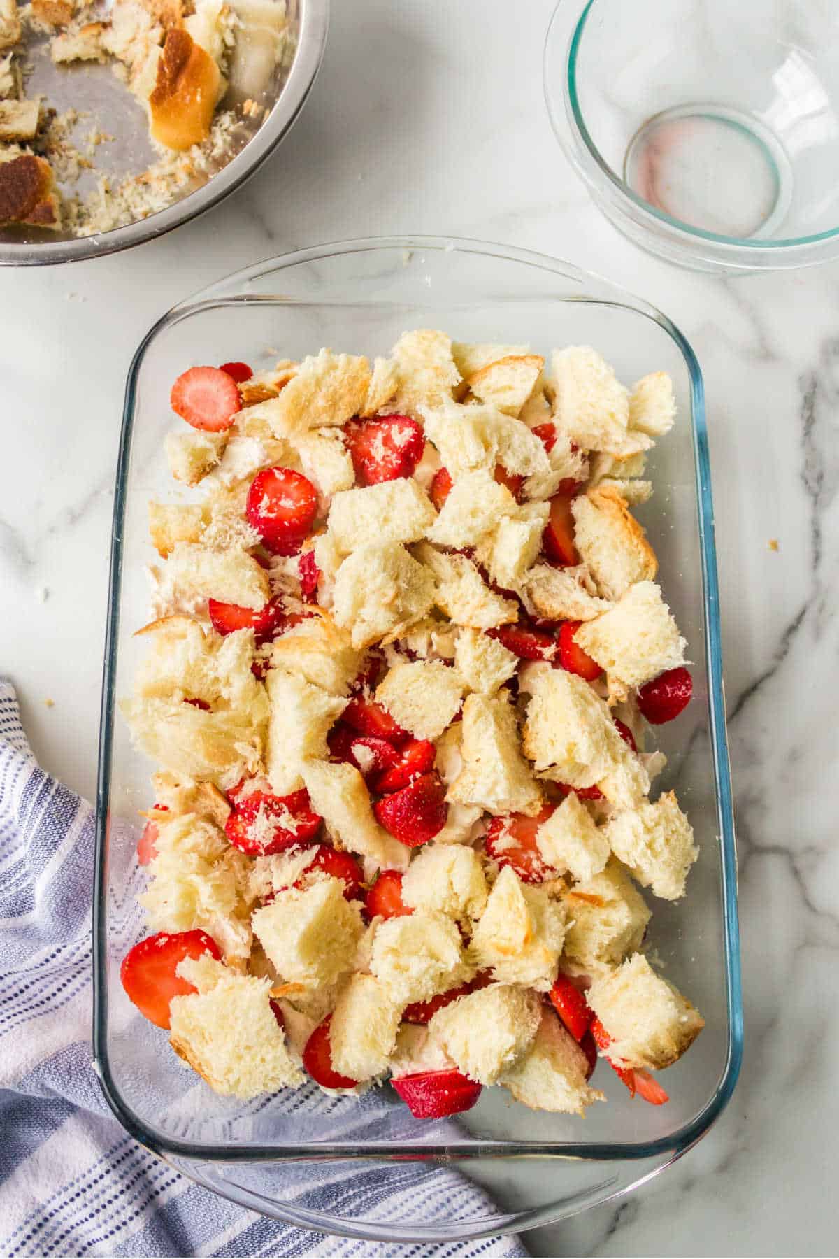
Let me check the distance from the bread cube at (643, 1015) to the red strawberry slice at (161, 971).
Around 17.6 centimetres

How far would I have to move to get from the white bread chunk at (231, 1032) to the rectangular glass dish at (697, 752) in a straight line?
Around 21.1 centimetres

If I'm looking through this camera, how far away is the rectangular glass dish at (697, 752)?
Around 64.9 centimetres

What's the range from the camera to the spot at (603, 63)?
Around 74.5 centimetres

How far is the bread cube at (643, 1015) from where the picture was taken?
Around 58.7 centimetres

Find the distance between the red strawberry slice at (161, 971) and the camera.
Around 60.5 centimetres

Which is at less depth: the spot at (314, 511) or the spot at (663, 98)?
The spot at (314, 511)

how far the spot at (314, 511) from the spot at (603, 63)
Around 26.8 centimetres

